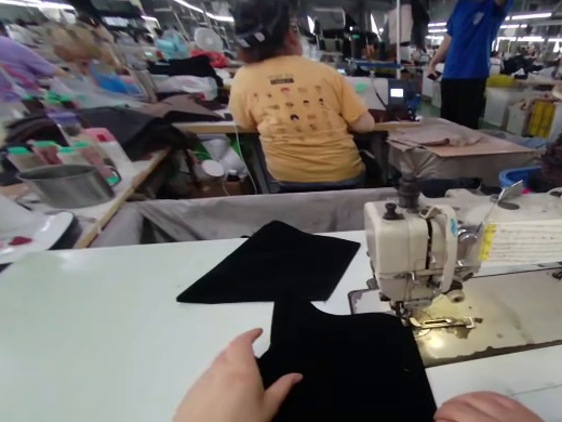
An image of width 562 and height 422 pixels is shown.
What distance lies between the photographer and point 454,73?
269.4 centimetres

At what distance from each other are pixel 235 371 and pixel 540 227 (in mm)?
321

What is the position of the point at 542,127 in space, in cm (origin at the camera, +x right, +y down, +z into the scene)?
(318.4, -154.5, 389.6)

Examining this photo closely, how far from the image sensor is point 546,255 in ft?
0.86

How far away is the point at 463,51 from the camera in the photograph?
8.547 ft

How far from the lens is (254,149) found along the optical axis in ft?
7.12

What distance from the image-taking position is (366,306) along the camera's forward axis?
0.44 m

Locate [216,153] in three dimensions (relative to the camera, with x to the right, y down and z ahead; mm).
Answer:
(-246, -318, 1885)

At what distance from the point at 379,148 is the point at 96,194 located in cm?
152.2

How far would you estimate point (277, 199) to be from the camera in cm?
108.5

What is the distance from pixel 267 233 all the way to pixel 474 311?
0.41 meters

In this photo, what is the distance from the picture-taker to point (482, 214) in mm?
265

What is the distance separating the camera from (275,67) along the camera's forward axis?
4.793ft

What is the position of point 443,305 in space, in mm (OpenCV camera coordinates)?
(210, 165, 413)

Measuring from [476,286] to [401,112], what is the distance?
5.541ft

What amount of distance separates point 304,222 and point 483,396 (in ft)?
2.94

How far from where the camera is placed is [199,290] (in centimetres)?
54.2

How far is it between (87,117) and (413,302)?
1.46m
